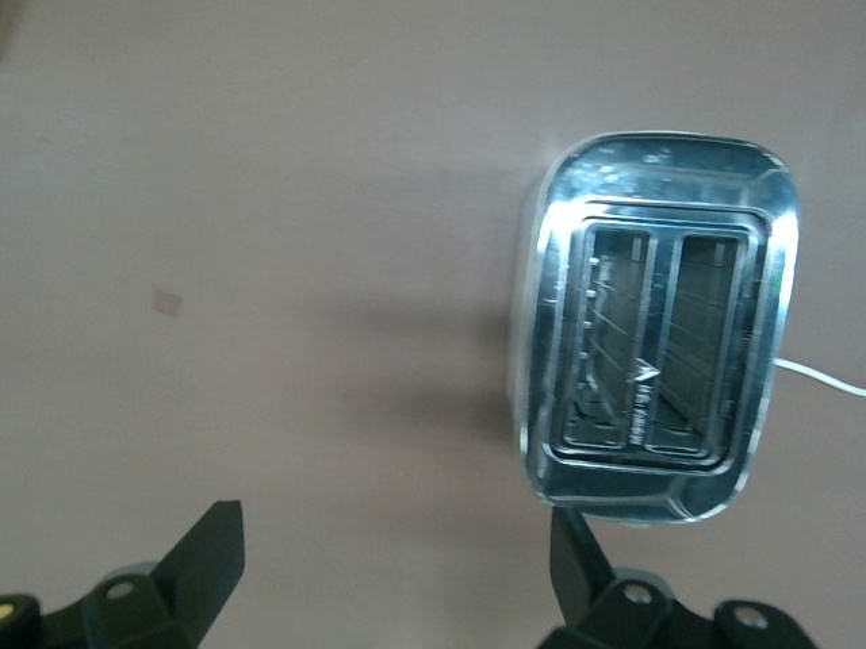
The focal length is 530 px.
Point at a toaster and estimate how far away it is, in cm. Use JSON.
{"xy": [655, 352], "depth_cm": 32.7}
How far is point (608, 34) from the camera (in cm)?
46.0
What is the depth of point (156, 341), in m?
0.55
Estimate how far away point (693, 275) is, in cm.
36.6
